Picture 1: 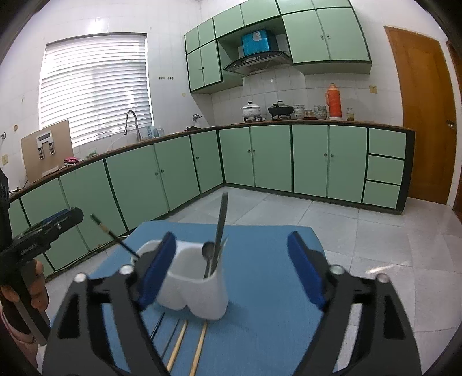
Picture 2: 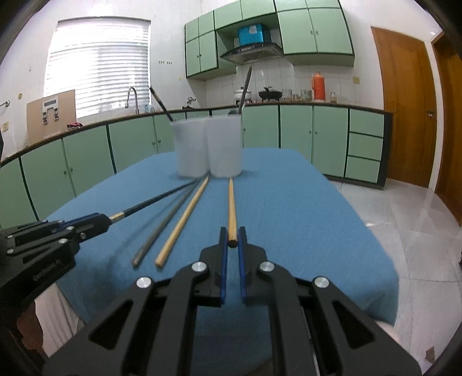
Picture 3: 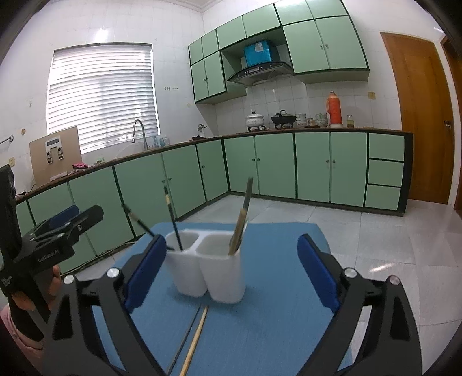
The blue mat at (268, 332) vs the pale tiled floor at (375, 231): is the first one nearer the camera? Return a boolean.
True
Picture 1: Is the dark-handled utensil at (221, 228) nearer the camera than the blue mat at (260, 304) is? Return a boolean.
True
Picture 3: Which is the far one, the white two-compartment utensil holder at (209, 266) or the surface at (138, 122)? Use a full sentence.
Of the white two-compartment utensil holder at (209, 266) and the surface at (138, 122), the one farther from the camera is the surface at (138, 122).
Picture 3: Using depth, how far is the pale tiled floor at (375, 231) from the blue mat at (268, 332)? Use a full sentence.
Measured in 3D, the distance from the pale tiled floor at (375, 231) to the blue mat at (268, 332) is 1.38 m.
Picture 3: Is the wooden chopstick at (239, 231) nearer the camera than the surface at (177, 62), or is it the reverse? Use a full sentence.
Looking at the wooden chopstick at (239, 231) and the surface at (177, 62), what sits nearer the lens is the wooden chopstick at (239, 231).
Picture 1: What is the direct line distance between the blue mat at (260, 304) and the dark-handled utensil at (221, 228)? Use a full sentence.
The distance separating the blue mat at (260, 304) and the dark-handled utensil at (221, 228) is roughly 0.19 m.
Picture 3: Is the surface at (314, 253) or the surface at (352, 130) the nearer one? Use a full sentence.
Comparing the surface at (314, 253) and the surface at (352, 130), the smaller distance from the camera belongs to the surface at (314, 253).
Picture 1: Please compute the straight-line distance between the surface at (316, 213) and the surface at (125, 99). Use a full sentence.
The 3D distance between the surface at (316, 213) and the surface at (125, 99) comes to 2.38 m.
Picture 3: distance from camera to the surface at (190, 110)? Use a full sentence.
The surface at (190, 110) is at a depth of 2.40 m.
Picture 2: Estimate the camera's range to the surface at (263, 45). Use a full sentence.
Along the camera's viewing axis, the surface at (263, 45) is 1.51 m out.
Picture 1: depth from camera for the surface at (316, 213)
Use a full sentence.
The depth of the surface at (316, 213) is 1.43 m.
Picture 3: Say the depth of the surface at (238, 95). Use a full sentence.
The distance from the camera to the surface at (238, 95) is 2.32 m.
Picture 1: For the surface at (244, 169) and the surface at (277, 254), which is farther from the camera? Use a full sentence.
Of the surface at (244, 169) and the surface at (277, 254), the one with the larger depth is the surface at (244, 169).
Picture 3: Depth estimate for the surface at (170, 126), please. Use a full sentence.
The surface at (170, 126) is at a depth of 2.17 m.
